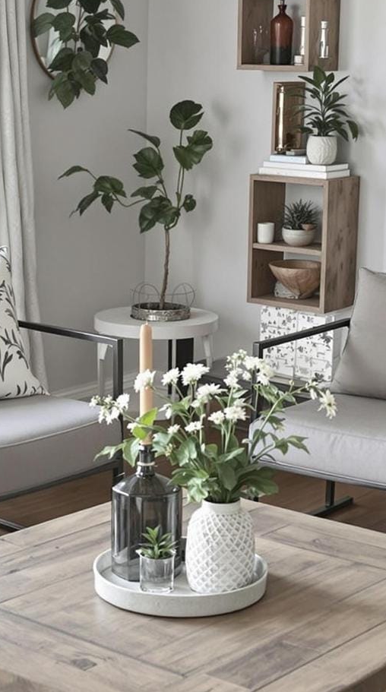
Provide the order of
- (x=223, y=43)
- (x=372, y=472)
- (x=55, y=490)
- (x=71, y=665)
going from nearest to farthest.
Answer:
1. (x=71, y=665)
2. (x=372, y=472)
3. (x=55, y=490)
4. (x=223, y=43)

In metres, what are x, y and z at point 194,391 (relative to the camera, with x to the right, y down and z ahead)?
(0.00, 0.09, 2.85)

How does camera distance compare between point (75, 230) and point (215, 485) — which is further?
point (75, 230)

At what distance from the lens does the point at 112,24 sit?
241 inches

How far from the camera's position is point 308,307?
5.62 meters

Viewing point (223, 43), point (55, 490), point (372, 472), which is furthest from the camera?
point (223, 43)

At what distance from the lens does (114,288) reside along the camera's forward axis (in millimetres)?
6412

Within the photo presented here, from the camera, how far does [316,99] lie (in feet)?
18.9

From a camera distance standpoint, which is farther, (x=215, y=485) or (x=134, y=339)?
(x=134, y=339)

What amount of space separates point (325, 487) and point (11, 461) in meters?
1.57

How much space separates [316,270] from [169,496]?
3128 mm

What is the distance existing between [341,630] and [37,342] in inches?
132

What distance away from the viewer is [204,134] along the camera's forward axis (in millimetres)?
5795

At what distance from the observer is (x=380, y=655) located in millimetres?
2318

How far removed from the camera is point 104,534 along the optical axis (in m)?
2.96

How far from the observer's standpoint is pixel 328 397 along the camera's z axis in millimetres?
2637

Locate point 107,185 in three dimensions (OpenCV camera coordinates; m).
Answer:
(-0.35, -0.66, 5.75)

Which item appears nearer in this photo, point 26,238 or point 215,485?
point 215,485

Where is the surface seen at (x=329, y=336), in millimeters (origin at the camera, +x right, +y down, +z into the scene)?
(537, -37, 5483)

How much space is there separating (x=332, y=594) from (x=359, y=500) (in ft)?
7.92

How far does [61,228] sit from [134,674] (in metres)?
4.01

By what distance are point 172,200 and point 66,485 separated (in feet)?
5.64

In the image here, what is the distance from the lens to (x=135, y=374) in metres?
6.34
